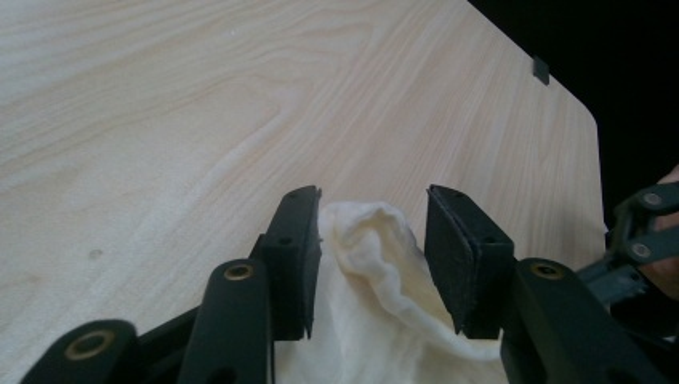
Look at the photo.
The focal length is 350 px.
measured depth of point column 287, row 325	74 mm
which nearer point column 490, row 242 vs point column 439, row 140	Point column 490, row 242
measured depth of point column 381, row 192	176 mm
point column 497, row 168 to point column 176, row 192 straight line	202 mm
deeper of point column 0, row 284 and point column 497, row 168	Point column 497, row 168
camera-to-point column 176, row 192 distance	128 mm
